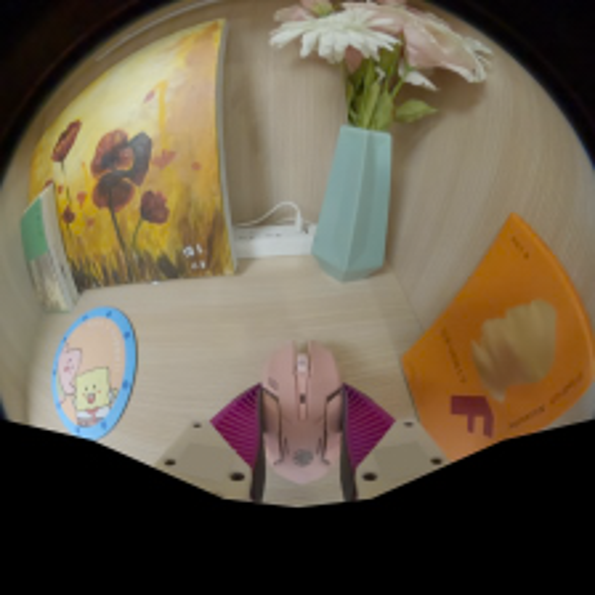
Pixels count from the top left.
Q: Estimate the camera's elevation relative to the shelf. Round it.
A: 22 cm.
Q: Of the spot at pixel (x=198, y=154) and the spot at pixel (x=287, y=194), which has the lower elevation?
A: The spot at pixel (x=287, y=194).
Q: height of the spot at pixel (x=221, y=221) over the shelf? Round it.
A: 8 cm.
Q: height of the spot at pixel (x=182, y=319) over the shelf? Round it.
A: 0 cm.
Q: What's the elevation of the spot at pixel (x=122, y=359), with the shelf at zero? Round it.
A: 0 cm.
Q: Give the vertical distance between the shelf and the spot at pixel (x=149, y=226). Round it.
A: 9 cm.
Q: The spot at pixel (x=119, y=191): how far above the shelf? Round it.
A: 15 cm.
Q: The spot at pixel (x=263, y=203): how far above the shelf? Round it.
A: 6 cm.
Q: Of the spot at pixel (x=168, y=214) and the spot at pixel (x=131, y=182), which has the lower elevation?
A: The spot at pixel (x=168, y=214).
